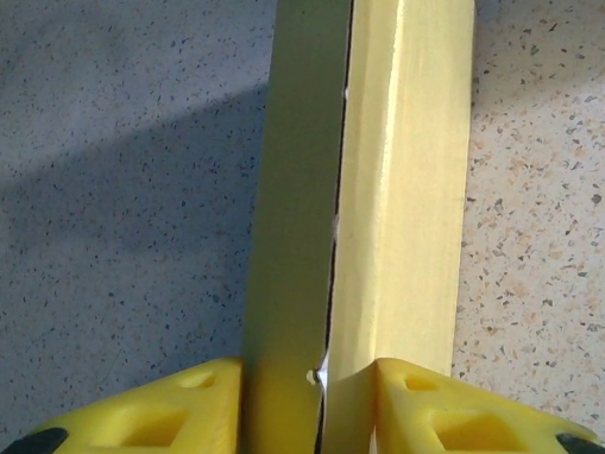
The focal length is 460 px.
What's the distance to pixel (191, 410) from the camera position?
Depth: 7.0cm.
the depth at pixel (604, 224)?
18.2cm or so.
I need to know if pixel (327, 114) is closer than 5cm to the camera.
no
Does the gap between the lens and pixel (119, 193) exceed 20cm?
yes
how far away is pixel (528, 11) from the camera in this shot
Roughly 20.5cm.
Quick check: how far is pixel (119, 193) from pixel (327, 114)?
That's roughly 26.0cm.
